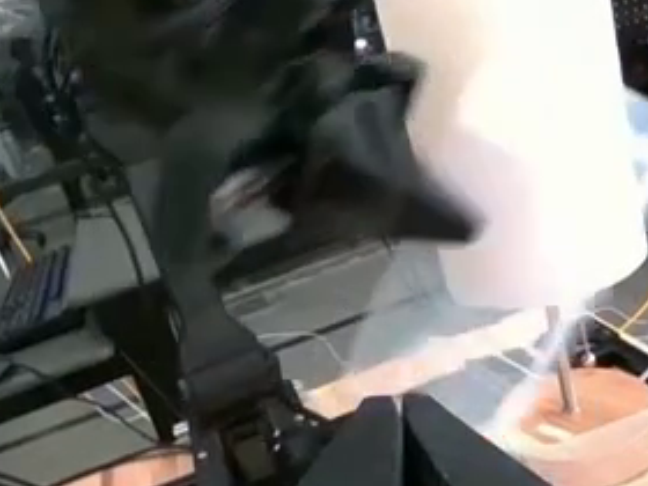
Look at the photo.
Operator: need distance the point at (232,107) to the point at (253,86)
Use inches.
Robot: 0.6
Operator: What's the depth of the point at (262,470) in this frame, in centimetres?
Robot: 64.6
